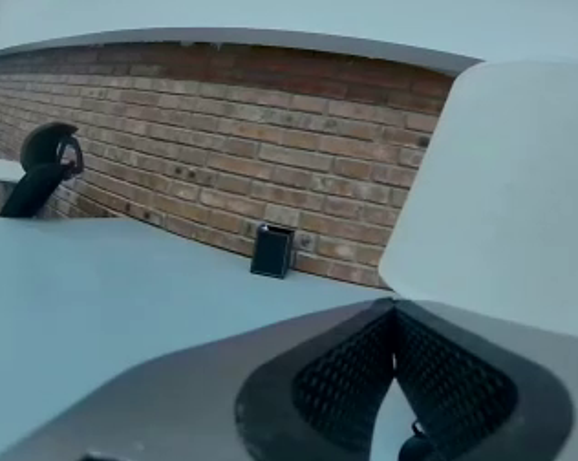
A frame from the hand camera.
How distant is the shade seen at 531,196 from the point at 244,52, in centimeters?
Close to 103.4 cm.
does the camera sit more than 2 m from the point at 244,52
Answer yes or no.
no
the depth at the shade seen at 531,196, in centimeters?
Estimated at 10.8 cm.
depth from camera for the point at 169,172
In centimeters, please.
The point at 169,172 sits about 102.2 cm away.
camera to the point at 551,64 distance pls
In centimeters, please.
The point at 551,64 sits about 10.1 cm away.
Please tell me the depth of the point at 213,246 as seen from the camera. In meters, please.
0.969 m or so.
